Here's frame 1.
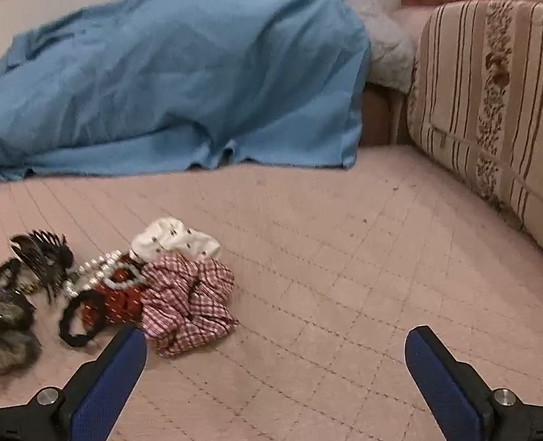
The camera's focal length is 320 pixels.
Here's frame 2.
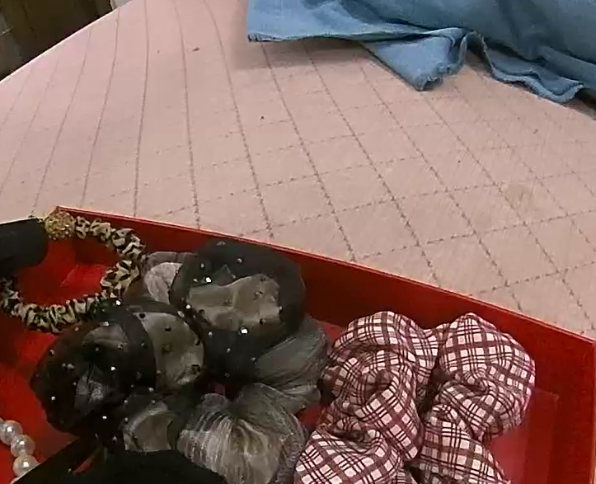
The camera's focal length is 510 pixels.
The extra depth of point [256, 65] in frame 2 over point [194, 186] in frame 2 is 13.1 cm.
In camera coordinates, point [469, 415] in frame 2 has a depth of 13.5 cm.
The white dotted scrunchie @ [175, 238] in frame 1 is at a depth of 25.5 cm.
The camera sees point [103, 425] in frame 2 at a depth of 13.2 cm.
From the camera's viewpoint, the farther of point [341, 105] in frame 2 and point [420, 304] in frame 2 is point [341, 105] in frame 2.
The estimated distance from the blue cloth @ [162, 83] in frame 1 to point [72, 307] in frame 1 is 40.9 cm.
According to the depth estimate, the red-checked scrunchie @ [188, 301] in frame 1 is 24.1 cm from the camera.
